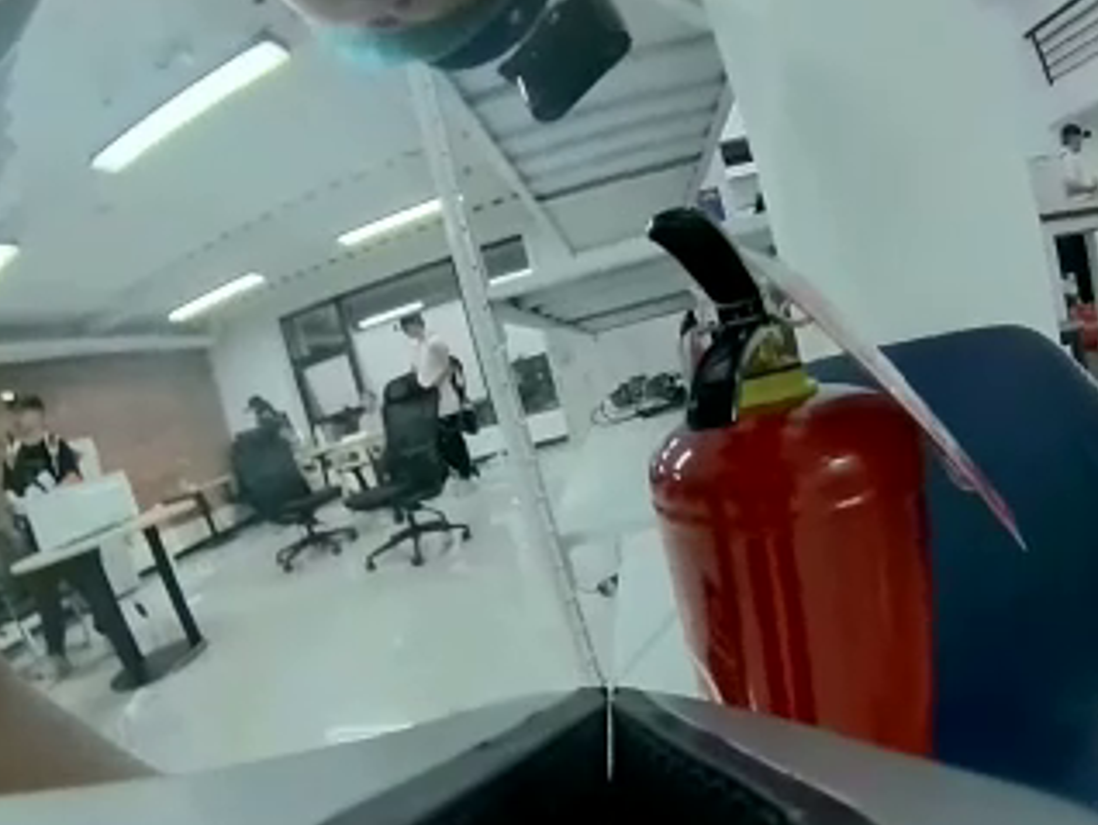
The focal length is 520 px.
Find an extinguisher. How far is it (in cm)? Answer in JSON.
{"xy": [785, 484], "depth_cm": 18.7}
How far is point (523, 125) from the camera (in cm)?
108.4
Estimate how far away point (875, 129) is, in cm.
45.1
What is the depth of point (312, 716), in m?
1.521
